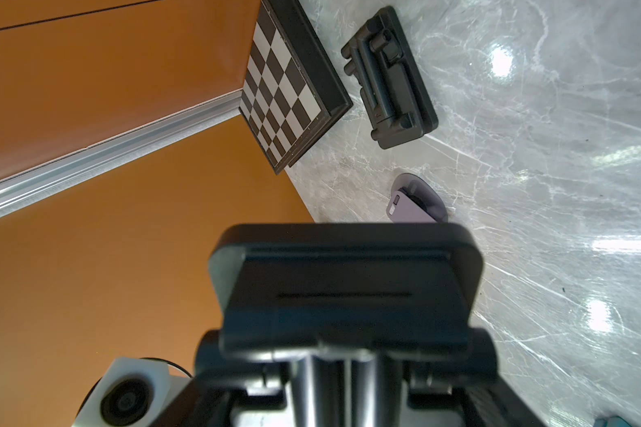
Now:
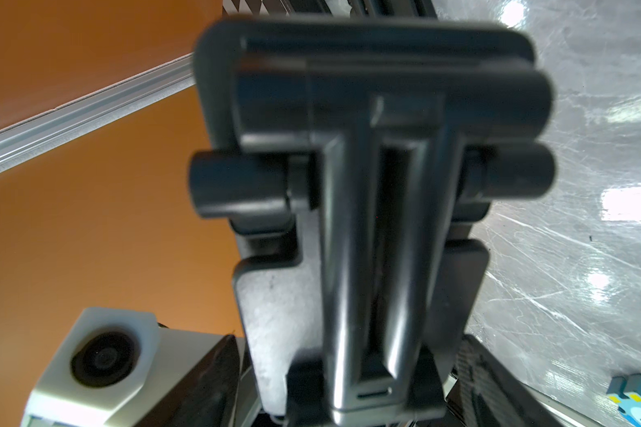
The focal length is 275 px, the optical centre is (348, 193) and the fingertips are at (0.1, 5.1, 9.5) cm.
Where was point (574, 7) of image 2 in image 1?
[534, 113]
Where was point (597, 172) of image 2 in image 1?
[562, 235]
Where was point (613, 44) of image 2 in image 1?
[565, 143]
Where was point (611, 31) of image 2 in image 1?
[562, 133]
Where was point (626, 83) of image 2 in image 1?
[577, 171]
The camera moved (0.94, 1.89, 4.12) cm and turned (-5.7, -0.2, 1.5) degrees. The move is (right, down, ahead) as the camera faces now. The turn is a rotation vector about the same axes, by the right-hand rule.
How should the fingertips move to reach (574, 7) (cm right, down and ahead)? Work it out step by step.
Match in image 1: (534, 113)
Lens distortion: small
With the camera's turn undone = (534, 113) rotated by (5.7, 0.2, -1.5) degrees = (540, 77)
Disparity in y = 77 - 7 = 70 px
Pixels from centre = 77 - 193 = -116 px
Depth = (focal length * move down - pixels from centre * move ahead) / disparity = (275 * 1.89 - (-116) * 4.12) / 70 = (519.75 - (-477.92)) / 70 = 997.67 / 70 = 14.3 cm
Right of the camera: about 11.9 cm
Down from the camera: about -9.0 cm
Offset = (right, down, depth) - fingertips = (11.9, -9.0, 14.3) - (0.1, 5.1, 9.5) = (11.8, -14.1, 4.8) cm
Between the fingers? no
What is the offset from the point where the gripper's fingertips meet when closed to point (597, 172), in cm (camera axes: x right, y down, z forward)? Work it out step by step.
Match in image 1: (562, 235)
Lens distortion: small
With the camera's turn undone = (562, 235) rotated by (5.7, 0.2, -1.5) degrees = (562, 202)
Disparity in x = 562 - 597 = -35 px
Pixels from centre = 562 - 348 = 214 px
Depth = (focal length * move right - pixels from centre * move ahead) / disparity = (275 * 0.94 - 214 * 4.12) / (-35) = (258.5 - 881.68) / (-35) = -623.18 / (-35) = 17.8 cm
Right of the camera: about 16.2 cm
Down from the camera: about -1.2 cm
Offset = (right, down, depth) - fingertips = (16.2, -1.2, 17.8) - (0.1, 5.1, 9.5) = (16.1, -6.3, 8.3) cm
Between the fingers? no
